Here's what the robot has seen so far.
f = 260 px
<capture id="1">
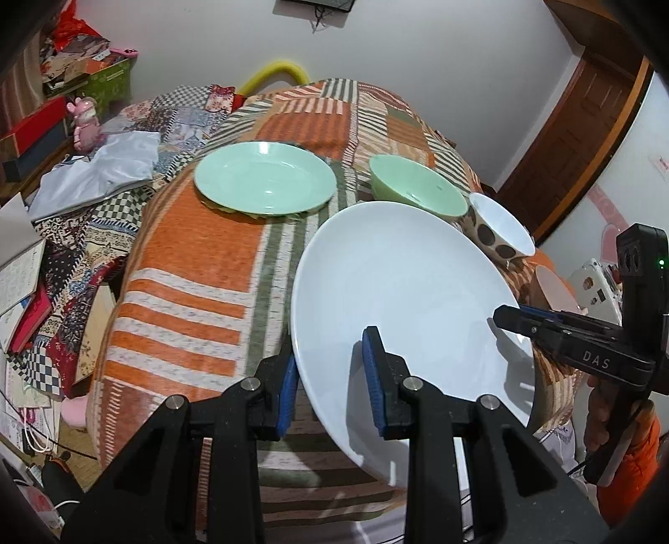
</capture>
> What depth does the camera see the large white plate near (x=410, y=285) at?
I'd say 0.164 m.
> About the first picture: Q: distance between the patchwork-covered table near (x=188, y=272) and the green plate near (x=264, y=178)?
Best guess: 0.173 m.
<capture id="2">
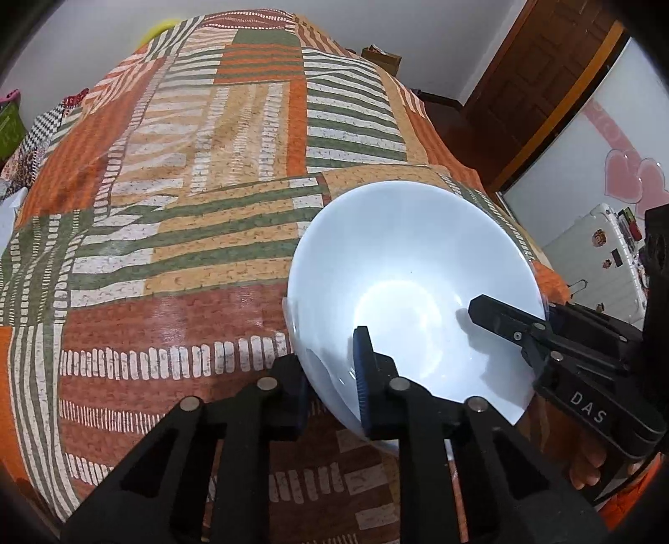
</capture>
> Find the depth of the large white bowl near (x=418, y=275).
Maybe 0.159 m.
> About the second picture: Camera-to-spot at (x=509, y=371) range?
The depth is 0.116 m.
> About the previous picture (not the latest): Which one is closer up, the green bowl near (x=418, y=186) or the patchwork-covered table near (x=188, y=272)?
I'd say the patchwork-covered table.
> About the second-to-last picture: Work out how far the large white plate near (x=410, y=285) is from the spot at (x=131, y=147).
approx 0.775 m
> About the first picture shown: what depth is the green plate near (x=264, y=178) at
About 0.311 m.
